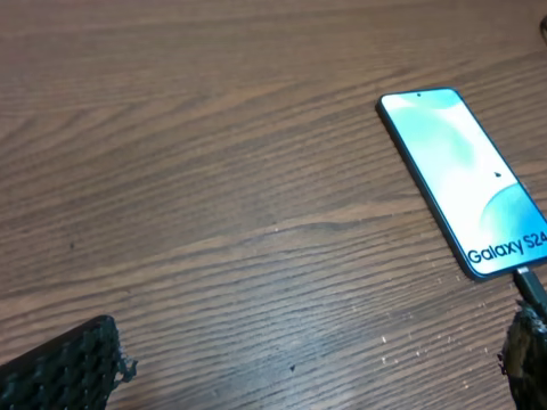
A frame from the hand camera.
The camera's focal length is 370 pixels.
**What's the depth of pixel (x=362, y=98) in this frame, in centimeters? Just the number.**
29.7

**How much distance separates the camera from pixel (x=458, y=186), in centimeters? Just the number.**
24.8

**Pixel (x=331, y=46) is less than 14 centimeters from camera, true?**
Nope

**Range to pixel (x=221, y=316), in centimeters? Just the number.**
19.7

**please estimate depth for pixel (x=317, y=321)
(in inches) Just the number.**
7.9

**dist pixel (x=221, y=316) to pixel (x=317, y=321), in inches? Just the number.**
2.0

